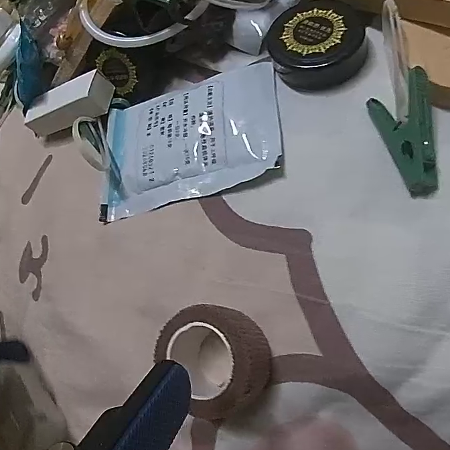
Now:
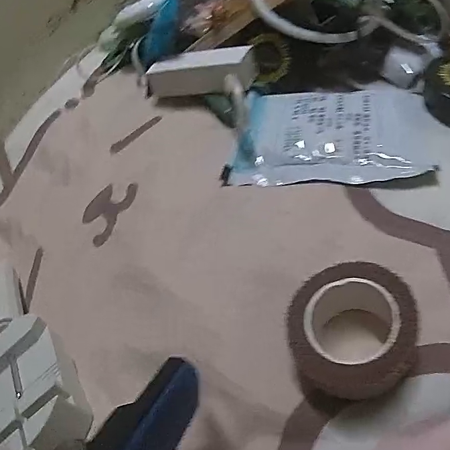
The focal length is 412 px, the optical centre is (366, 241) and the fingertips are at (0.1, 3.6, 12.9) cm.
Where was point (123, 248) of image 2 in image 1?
[49, 300]
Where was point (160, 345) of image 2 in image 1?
[91, 381]
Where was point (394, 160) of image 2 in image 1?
[240, 159]
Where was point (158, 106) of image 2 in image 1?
[48, 144]
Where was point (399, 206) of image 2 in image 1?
[249, 211]
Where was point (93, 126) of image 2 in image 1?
[4, 180]
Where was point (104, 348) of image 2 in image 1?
[57, 386]
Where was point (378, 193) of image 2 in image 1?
[229, 200]
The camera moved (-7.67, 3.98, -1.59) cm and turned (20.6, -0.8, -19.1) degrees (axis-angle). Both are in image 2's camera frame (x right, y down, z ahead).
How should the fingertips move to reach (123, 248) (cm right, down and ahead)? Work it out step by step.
Match in image 1: (49, 300)
Lens distortion: too large to triangulate
Depth by eye ≈ 13.8 cm
Right of the camera ≈ -9.3 cm
Down from the camera ≈ 0.3 cm
From the fingertips = (right, down, depth) - fingertips = (-9.3, 0.3, 13.8) - (0.1, 3.6, 12.9) = (-9.4, -3.3, 0.9) cm
Between the fingers? no
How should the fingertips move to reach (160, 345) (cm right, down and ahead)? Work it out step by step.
Match in image 1: (91, 381)
Lens distortion: too large to triangulate
Depth by eye ≈ 12.0 cm
Right of the camera ≈ -6.8 cm
Down from the camera ≈ 3.4 cm
From the fingertips = (right, down, depth) - fingertips = (-6.8, 3.4, 12.0) - (0.1, 3.6, 12.9) = (-6.9, -0.2, -0.9) cm
Between the fingers? no
